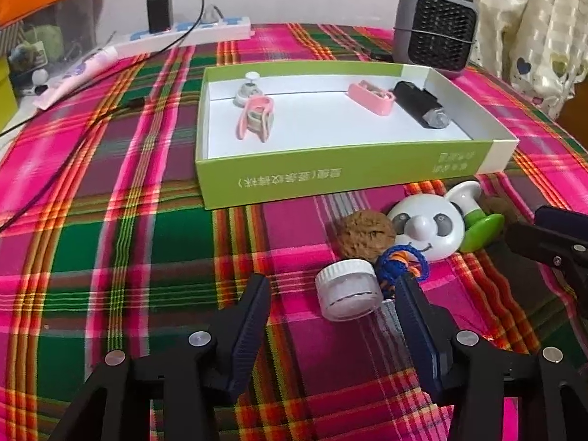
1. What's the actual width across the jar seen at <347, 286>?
26 mm
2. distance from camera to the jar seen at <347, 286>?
120 mm
